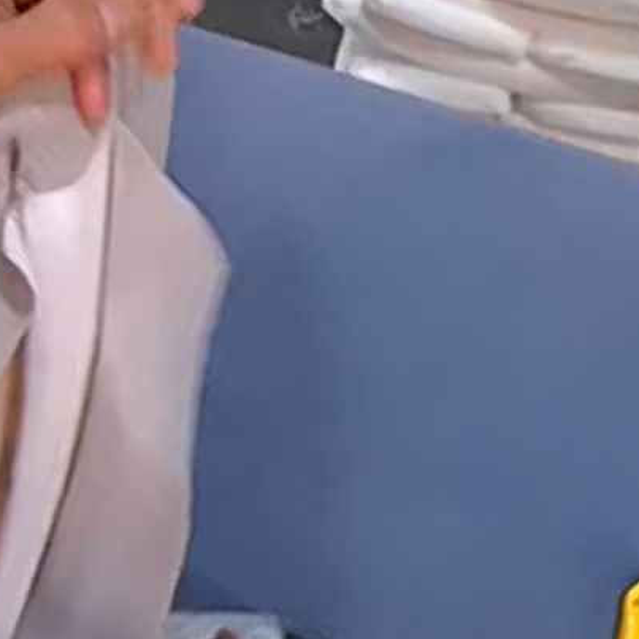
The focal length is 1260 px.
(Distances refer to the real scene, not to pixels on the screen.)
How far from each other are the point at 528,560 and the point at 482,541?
0.032 m

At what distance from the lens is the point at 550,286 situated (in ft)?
3.160

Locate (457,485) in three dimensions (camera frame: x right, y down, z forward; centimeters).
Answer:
(9.5, 11.4, 87.7)

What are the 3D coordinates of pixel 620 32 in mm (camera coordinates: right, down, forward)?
(356, -340, 1499)

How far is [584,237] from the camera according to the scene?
98.0 cm

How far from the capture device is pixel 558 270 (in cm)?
96.9

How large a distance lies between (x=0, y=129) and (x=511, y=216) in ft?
2.018

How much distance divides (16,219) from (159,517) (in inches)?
7.15

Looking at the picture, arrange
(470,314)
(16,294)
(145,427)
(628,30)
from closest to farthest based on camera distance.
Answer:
(16,294) → (145,427) → (470,314) → (628,30)

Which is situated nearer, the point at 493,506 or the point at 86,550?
the point at 86,550

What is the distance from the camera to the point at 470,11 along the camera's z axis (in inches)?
60.57

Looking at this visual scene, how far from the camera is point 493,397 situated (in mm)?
916

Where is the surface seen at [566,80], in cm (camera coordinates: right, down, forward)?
(30.5, -29.6, 156.5)

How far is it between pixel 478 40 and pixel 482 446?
80.2cm

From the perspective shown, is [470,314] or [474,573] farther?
[470,314]

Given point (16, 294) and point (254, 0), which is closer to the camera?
point (16, 294)

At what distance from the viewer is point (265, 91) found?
93.9cm

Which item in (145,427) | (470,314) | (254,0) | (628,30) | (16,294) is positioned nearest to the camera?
(16,294)

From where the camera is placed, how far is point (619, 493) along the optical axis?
0.894m

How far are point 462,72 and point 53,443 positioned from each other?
45.93 inches

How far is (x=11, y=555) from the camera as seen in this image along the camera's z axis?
579 mm

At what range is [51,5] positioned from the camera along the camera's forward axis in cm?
40.6

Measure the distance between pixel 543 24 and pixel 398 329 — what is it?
0.729 metres
